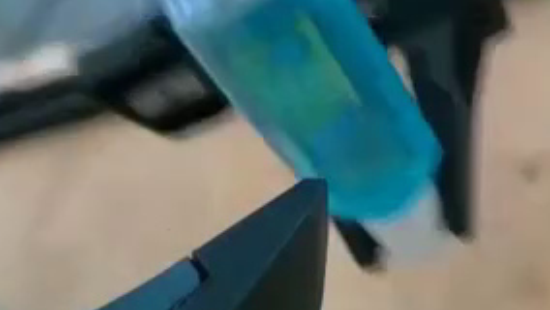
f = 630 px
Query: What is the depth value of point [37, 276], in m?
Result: 0.455
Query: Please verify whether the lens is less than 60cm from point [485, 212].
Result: Yes.
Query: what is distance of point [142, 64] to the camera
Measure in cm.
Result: 21.1
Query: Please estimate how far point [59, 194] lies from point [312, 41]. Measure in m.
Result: 0.431
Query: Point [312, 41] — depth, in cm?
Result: 12.5
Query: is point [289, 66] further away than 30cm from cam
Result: No.
